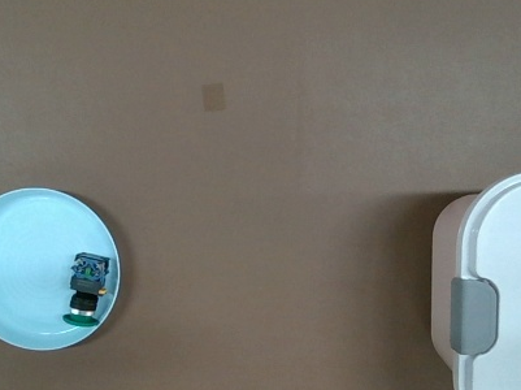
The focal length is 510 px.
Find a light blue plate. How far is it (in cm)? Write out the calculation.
Pixel: (21, 242)
Endpoints: (38, 189), (38, 349)
Apparent size = 349 - 189 = 160 px
Real size ≈ 18.3 cm
Distance = focal length · real size / apparent size = 510 · 18.3 / 160 = 58.3 cm
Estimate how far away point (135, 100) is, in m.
0.557
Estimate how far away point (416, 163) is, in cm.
55.7
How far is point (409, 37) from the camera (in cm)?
54.2
